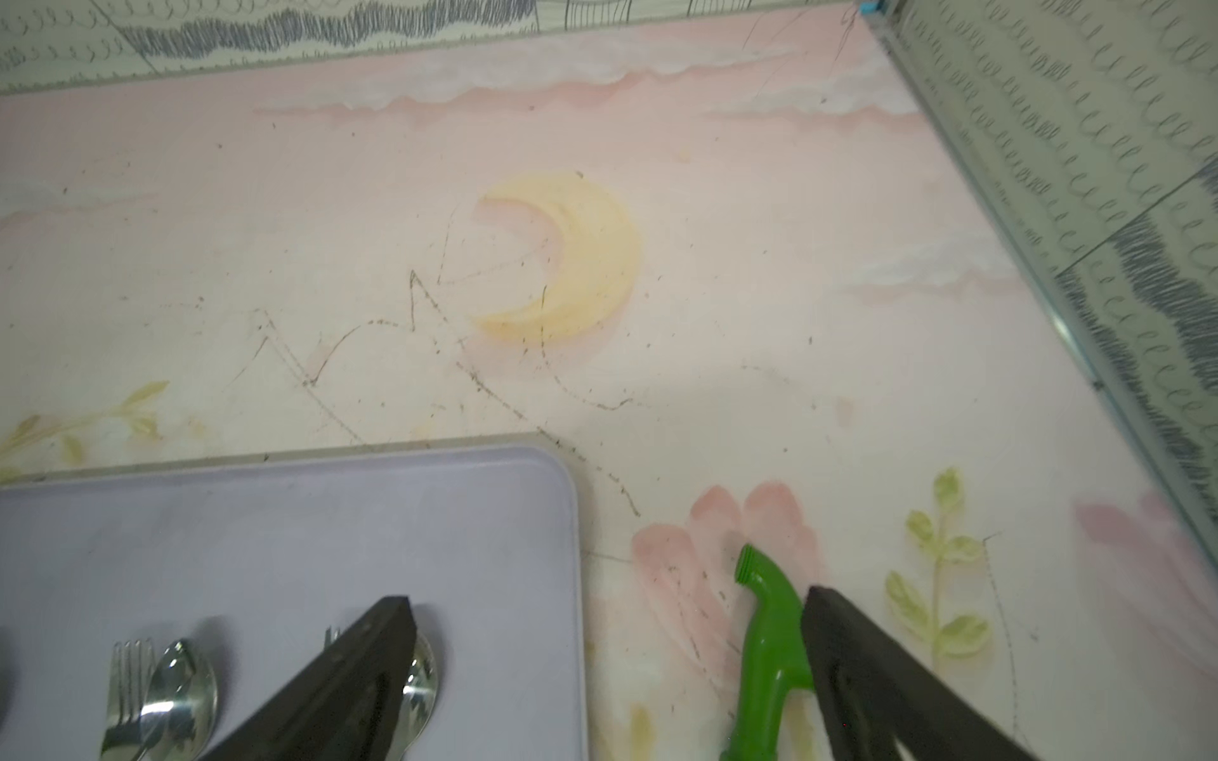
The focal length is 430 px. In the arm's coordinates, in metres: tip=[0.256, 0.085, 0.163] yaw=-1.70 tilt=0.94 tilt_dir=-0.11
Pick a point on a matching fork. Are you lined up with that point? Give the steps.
Matching fork: pixel (133, 659)
Where the gripper would land, going straight down: (614, 613)
Offset right in the image ≈ -0.255 m
Offset up in the image ≈ -0.022 m
Image right, in the arm's axes = (cos(yaw), sin(yaw)) = (cos(-1.70), sin(-1.70)) = (-0.129, -0.992)
Image up, in the arm's axes = (-sin(yaw), cos(yaw)) = (0.992, -0.129)
Move = offset right × image right + offset up × image up = -0.255 × (-0.129, -0.992) + (-0.022) × (0.992, -0.129) = (0.011, 0.256) m
Goal = tip + move = (0.256, 0.085) + (0.011, 0.256) = (0.267, 0.341) m
Distance to move = √(0.011² + 0.256²) = 0.256 m
Lined up (within 0.02 m)? 0.256 ≥ 0.02, so no
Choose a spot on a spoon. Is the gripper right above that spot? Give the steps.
Spoon: pixel (179, 706)
Where the gripper would land, going straight down: (614, 613)
Offset right in the image ≈ -0.217 m
Offset up in the image ≈ -0.039 m
Image right, in the arm's axes = (cos(yaw), sin(yaw)) = (cos(-1.70), sin(-1.70)) = (-0.129, -0.992)
Image up, in the arm's axes = (-sin(yaw), cos(yaw)) = (0.992, -0.129)
Move = offset right × image right + offset up × image up = -0.217 × (-0.129, -0.992) + (-0.039) × (0.992, -0.129) = (-0.011, 0.220) m
Goal = tip + move = (0.256, 0.085) + (-0.011, 0.220) = (0.245, 0.305) m
Distance to move = √((-0.011)² + 0.220²) = 0.220 m
Lined up (within 0.02 m)? 0.220 ≥ 0.02, so no
